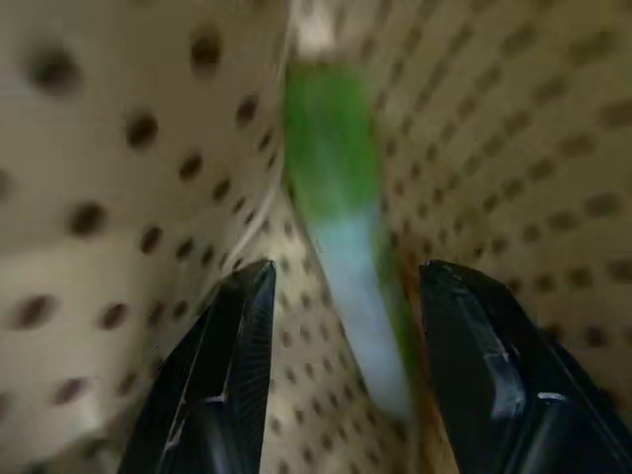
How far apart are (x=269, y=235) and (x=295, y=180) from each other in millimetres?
17

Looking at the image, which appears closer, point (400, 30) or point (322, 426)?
point (400, 30)

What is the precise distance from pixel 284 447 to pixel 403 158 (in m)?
0.091

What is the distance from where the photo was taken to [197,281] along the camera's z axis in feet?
0.242

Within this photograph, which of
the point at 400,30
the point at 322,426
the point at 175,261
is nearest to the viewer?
the point at 175,261

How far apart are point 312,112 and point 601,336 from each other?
79 millimetres

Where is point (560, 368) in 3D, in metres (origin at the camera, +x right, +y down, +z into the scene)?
(0.040, 0.021, 0.061)

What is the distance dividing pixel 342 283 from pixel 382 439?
0.055m

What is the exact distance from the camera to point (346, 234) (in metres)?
0.116

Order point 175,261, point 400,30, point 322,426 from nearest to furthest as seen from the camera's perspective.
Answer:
point 175,261 → point 400,30 → point 322,426

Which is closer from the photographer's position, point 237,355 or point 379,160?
point 237,355

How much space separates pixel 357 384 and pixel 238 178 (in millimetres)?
86

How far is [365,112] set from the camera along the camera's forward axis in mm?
107

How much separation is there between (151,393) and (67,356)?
15 millimetres

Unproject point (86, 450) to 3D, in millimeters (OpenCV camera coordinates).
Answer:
(-37, 35, 62)

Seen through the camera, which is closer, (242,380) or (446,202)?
(242,380)

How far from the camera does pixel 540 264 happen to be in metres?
0.077

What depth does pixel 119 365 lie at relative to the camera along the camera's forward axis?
0.071 m

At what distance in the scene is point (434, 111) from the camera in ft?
0.290

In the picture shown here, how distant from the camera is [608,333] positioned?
77 mm

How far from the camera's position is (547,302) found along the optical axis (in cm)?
8.2

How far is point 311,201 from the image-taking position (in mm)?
112

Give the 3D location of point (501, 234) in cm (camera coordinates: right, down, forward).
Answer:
(4.2, -0.1, 8.6)
